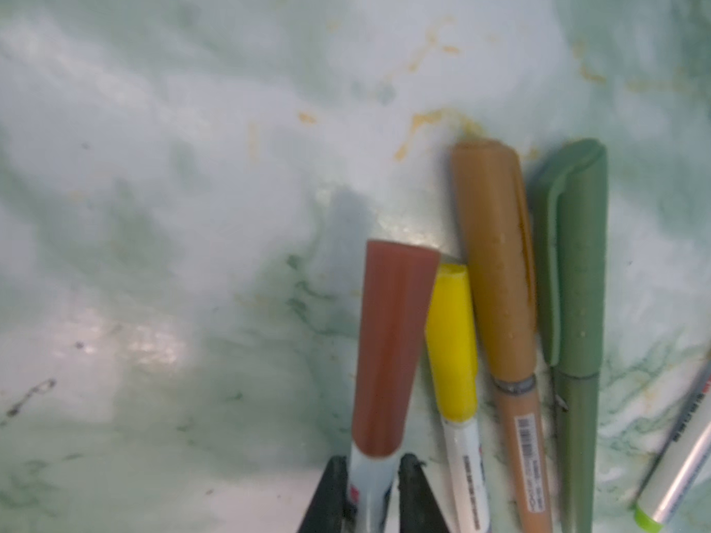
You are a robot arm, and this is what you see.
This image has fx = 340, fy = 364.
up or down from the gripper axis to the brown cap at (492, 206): up
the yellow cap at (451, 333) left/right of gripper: right
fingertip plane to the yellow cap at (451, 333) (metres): 0.006
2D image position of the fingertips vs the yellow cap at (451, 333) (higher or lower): lower
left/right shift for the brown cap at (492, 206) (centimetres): 2.7 right
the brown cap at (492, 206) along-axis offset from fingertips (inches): 0.4
